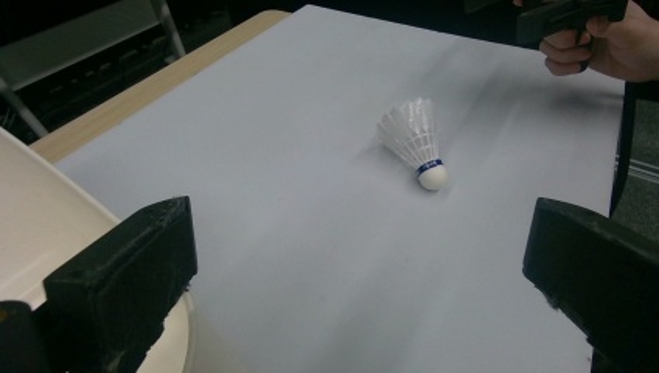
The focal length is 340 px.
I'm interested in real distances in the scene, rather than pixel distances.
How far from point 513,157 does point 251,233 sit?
0.27 meters

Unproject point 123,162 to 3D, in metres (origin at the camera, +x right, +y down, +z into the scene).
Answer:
(-0.227, -0.027, 0.370)

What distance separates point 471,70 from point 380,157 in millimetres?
204

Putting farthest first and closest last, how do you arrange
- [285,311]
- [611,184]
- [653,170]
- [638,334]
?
[653,170]
[611,184]
[285,311]
[638,334]

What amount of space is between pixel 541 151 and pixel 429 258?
17.8cm

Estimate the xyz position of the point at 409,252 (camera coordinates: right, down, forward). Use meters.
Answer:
(0.065, 0.054, 0.275)

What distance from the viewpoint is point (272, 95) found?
441 mm

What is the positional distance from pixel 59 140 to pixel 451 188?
47.7 centimetres

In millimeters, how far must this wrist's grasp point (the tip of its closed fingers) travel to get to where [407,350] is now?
159

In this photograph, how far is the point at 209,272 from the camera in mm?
274

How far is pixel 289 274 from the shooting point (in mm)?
269

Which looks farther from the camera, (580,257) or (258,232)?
(258,232)

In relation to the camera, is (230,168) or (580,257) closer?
(580,257)

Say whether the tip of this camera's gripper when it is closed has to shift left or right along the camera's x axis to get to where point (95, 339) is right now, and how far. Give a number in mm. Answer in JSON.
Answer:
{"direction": "left", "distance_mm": 47}

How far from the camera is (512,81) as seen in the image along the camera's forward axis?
0.42 meters

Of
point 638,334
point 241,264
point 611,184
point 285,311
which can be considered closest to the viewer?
point 638,334

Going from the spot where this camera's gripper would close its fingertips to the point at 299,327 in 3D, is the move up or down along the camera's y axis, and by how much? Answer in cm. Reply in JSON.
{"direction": "down", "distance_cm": 9.3}

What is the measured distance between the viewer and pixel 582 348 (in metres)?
0.22

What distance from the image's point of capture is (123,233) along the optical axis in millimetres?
66

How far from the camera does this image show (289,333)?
0.24 meters

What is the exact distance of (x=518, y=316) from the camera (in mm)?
237

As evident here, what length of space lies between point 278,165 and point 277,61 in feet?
0.72

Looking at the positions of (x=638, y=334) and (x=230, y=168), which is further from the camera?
(x=230, y=168)

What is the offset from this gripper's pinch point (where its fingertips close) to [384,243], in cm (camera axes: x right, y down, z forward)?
(3.6, 4.0, 16.9)

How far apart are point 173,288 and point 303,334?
183mm

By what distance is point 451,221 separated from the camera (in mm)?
292

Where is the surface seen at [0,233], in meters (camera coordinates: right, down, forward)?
(-0.243, 0.035, 0.248)
